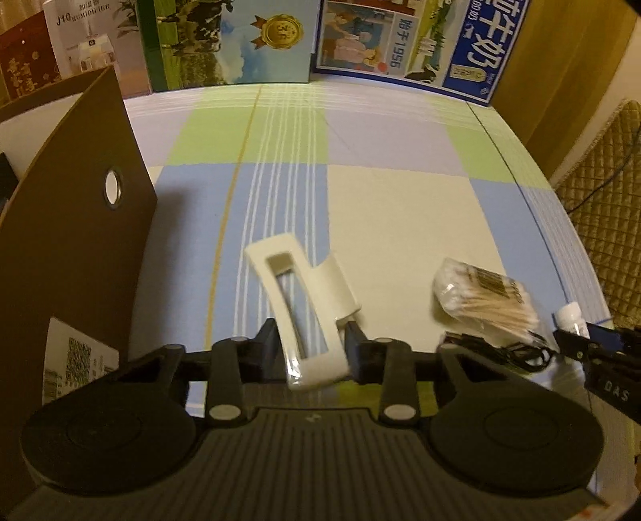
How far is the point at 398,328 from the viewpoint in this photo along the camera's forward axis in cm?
18.1

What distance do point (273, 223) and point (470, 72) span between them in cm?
37.5

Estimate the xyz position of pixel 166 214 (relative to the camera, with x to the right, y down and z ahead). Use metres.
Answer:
(-0.113, -0.031, 0.210)

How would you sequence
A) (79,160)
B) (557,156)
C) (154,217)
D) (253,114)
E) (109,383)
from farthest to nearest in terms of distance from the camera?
1. (557,156)
2. (253,114)
3. (154,217)
4. (79,160)
5. (109,383)

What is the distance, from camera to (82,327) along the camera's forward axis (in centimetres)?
10.5

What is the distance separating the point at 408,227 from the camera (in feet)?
0.74

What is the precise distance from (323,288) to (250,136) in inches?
7.31

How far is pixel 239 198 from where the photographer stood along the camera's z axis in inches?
8.82

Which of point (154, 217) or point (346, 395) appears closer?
point (346, 395)

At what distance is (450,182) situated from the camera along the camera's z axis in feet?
0.86

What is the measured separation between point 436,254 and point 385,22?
0.30 m

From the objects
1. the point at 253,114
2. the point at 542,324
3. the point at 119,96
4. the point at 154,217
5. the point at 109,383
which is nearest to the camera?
the point at 109,383

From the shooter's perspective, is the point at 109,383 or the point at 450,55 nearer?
the point at 109,383

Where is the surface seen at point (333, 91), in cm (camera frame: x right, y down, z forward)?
(2.6, -20.2, 32.9)

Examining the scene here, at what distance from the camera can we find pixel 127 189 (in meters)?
0.16

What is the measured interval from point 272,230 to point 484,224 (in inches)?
7.29

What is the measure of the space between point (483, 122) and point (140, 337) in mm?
463

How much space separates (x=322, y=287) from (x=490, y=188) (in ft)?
0.75

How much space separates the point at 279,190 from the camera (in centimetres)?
23.2

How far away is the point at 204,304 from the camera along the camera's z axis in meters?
0.18

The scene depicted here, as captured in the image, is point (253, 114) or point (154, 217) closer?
point (154, 217)

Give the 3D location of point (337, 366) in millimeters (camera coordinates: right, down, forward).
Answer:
(12, 54, 136)

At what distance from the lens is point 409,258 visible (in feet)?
0.69
